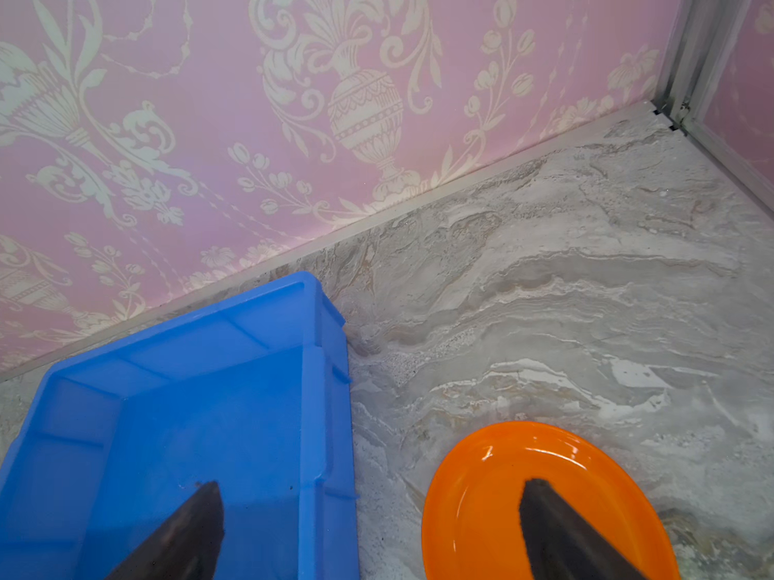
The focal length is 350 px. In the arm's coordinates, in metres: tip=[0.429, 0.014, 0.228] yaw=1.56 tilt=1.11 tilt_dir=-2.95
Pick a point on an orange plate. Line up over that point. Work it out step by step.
Orange plate: at (478, 574)
Going straight down, the gripper lands at: (476, 536)
Error right in the picture ≈ -0.003 m
Error up in the picture ≈ -0.021 m
Picture right, in the arm's axes = (cos(yaw), sin(yaw)) = (cos(1.56), sin(1.56)) = (0.011, 1.000)
Picture up, in the arm's axes = (-sin(yaw), cos(yaw)) = (-1.000, 0.011)
Move = error right · picture right + error up · picture up = -0.003 · (0.011, 1.000) + (-0.021) · (-1.000, 0.011) = (0.021, -0.003) m
Goal = tip + move = (0.429, 0.014) + (0.021, -0.003) = (0.450, 0.011) m
Length of the move = √(0.021² + (-0.003)²) = 0.021 m
Already lined up (within 0.02 m)? 0.021 ≥ 0.02, so no
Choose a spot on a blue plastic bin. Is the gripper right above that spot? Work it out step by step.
Blue plastic bin: at (217, 396)
Going straight down, the gripper lands at: (476, 536)
Error right in the picture ≈ -0.273 m
Error up in the picture ≈ 0.136 m
Picture right, in the arm's axes = (cos(yaw), sin(yaw)) = (cos(1.56), sin(1.56)) = (0.011, 1.000)
Picture up, in the arm's axes = (-sin(yaw), cos(yaw)) = (-1.000, 0.011)
Move = error right · picture right + error up · picture up = -0.273 · (0.011, 1.000) + 0.136 · (-1.000, 0.011) = (-0.139, -0.272) m
Goal = tip + move = (0.429, 0.014) + (-0.139, -0.272) = (0.290, -0.258) m
Length of the move = √((-0.139)² + (-0.272)²) = 0.305 m
Lined up (within 0.02 m)? 0.305 ≥ 0.02, so no
